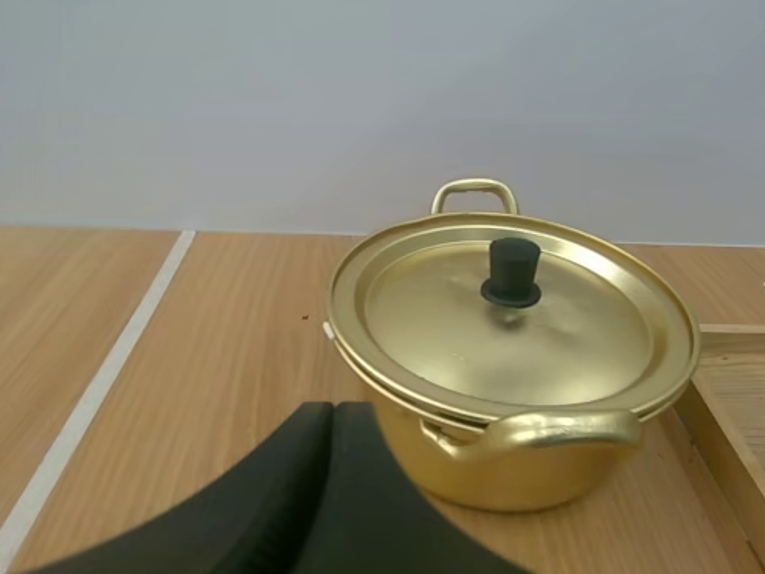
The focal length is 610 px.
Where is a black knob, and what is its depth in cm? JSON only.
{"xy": [509, 286], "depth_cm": 27.2}
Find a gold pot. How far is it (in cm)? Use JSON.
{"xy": [517, 346], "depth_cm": 25.3}
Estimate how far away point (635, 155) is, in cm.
45.9
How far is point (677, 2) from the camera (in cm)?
39.7
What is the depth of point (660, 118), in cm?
44.3
